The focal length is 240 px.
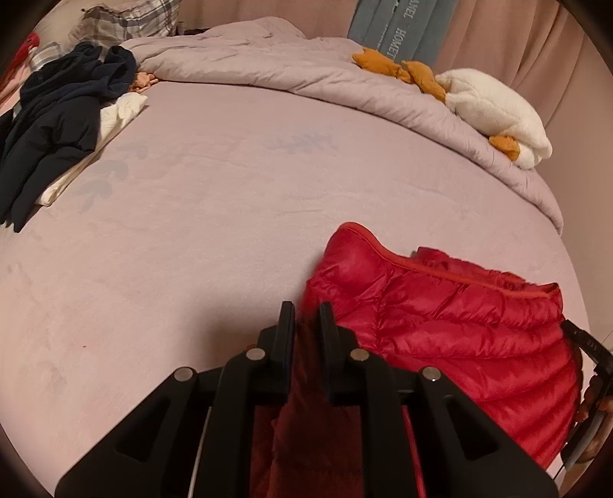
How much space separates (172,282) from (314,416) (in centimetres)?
15.4

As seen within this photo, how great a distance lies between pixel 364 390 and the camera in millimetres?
62

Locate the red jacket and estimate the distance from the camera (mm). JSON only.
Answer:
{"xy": [441, 326], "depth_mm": 135}

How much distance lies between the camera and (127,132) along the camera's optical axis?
27.8cm

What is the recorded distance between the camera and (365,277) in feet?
0.469

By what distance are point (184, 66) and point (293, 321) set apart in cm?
63.6

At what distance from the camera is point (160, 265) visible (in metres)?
0.180

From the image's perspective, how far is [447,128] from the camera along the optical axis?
1.455 ft

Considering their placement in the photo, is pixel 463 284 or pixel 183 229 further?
pixel 183 229

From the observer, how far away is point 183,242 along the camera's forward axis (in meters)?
0.198

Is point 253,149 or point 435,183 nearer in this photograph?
point 253,149

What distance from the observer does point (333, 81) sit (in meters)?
0.421

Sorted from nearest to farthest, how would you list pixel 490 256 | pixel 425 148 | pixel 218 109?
pixel 490 256 → pixel 218 109 → pixel 425 148

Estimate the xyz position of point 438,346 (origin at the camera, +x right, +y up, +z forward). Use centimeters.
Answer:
(8.7, -6.3, 12.8)

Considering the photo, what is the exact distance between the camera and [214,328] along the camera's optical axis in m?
0.164

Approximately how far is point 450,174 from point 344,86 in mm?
296

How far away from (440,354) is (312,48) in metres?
0.930

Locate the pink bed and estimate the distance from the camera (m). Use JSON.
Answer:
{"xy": [211, 230], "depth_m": 0.212}

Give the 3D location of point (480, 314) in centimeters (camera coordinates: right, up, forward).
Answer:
(13.6, -5.0, 14.3)
